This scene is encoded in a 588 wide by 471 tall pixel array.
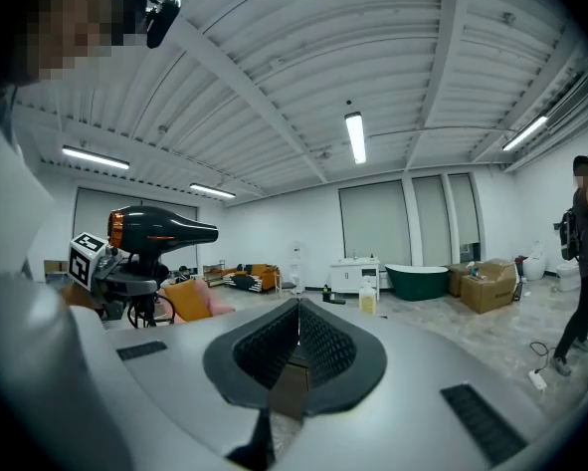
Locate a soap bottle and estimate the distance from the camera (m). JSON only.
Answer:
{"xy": [368, 298], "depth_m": 0.767}

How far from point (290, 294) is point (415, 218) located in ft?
11.26

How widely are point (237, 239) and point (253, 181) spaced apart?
2.15 m

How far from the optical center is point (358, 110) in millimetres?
1474

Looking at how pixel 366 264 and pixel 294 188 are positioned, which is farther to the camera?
pixel 294 188

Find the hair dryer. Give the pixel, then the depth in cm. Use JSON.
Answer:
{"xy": [166, 227], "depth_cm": 22.6}

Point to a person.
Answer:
[583,266]

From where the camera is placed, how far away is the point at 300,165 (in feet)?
9.90

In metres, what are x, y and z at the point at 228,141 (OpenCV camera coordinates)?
(-1.056, -1.467, 2.037)

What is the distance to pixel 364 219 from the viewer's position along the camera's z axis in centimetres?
338.7

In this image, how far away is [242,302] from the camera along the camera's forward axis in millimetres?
3192

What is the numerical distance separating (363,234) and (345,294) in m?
1.46

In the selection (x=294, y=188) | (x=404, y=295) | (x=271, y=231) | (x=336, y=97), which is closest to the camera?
(x=336, y=97)

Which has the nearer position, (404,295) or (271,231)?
(404,295)

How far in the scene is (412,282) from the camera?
225.2 cm

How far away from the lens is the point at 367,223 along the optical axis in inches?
132.22

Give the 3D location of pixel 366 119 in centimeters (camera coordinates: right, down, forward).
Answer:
(101.0, -161.5, 163.8)

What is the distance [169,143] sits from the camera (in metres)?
1.76

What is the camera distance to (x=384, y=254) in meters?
3.19

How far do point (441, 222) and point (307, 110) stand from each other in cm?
366.1
